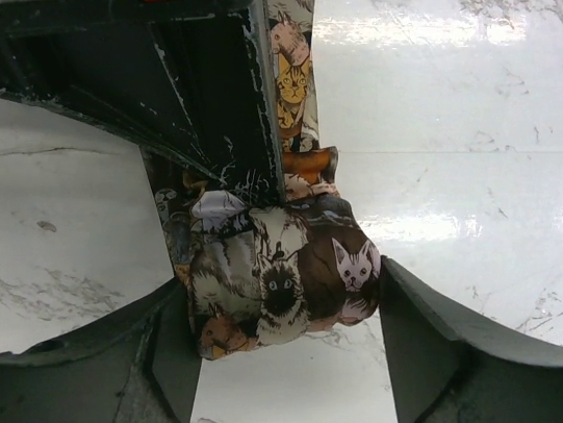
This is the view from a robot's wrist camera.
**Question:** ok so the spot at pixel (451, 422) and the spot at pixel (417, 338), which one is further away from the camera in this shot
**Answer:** spot at pixel (417, 338)

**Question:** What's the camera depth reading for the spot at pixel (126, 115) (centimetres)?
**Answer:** 12.3

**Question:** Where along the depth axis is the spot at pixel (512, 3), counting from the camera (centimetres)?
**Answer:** 15.4

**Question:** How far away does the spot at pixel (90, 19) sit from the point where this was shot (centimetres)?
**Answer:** 8.0

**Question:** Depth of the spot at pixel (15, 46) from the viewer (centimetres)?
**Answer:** 9.9

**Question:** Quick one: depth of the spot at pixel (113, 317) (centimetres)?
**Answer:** 9.5

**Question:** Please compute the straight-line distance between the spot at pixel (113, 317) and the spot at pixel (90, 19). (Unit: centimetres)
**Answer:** 6.3

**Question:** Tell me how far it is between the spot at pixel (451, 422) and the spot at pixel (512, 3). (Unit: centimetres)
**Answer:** 15.4

